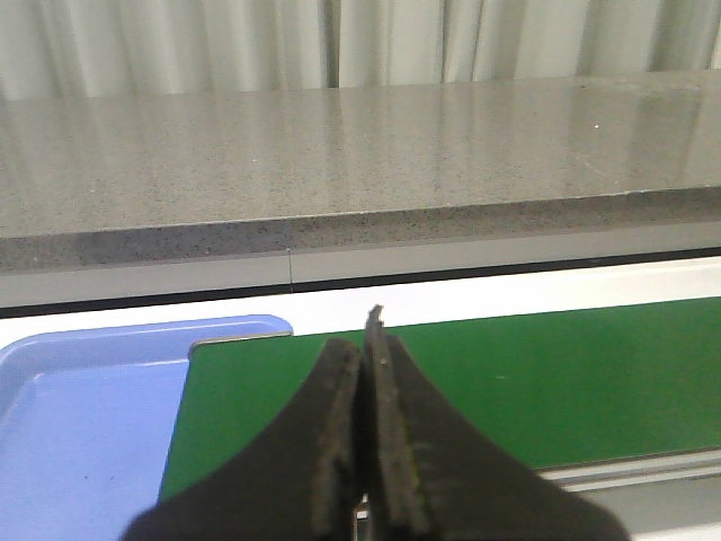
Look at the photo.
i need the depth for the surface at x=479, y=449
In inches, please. 2.8
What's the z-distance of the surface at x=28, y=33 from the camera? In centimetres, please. 103.6
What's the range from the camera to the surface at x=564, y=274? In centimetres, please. 64.5
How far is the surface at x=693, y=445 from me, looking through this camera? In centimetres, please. 33.3
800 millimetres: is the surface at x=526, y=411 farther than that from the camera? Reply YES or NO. NO.
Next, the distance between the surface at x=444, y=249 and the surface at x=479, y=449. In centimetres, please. 56.2
